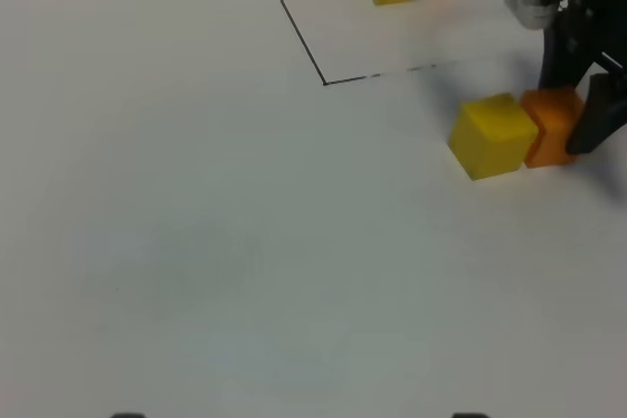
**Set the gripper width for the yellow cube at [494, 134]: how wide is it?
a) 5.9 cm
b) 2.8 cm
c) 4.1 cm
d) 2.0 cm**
a

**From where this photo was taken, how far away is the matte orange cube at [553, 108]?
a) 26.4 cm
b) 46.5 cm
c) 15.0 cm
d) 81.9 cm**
b

